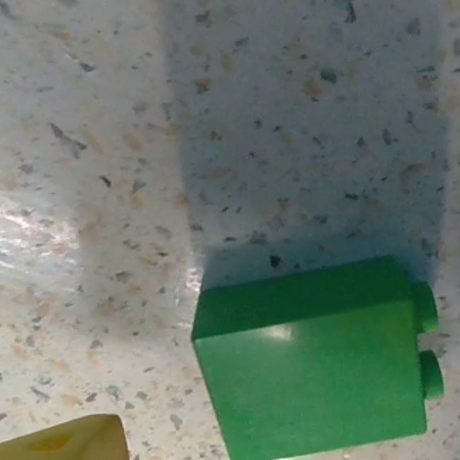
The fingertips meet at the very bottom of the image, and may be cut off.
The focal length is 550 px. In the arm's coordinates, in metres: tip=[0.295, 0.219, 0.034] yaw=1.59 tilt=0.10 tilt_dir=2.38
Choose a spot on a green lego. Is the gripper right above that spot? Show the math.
Green lego: pixel (315, 359)
Where the gripper would land: (300, 411)
Offset right in the image ≈ 0.003 m
Offset up in the image ≈ 0.012 m
Image right, in the arm's axes = (cos(yaw), sin(yaw)) = (cos(1.59), sin(1.59)) = (-0.019, 1.000)
Image up, in the arm's axes = (-sin(yaw), cos(yaw)) = (-1.000, -0.019)
Move = offset right · image right + offset up · image up = 0.003 · (-0.019, 1.000) + 0.012 · (-1.000, -0.019) = (-0.012, 0.003) m
New position = tip + move = (0.295, 0.219) + (-0.012, 0.003) = (0.283, 0.222) m
Distance to move = √((-0.012)² + 0.003²) = 0.012 m
Lined up (within 0.02 m)? 0.012 < 0.02, so yes
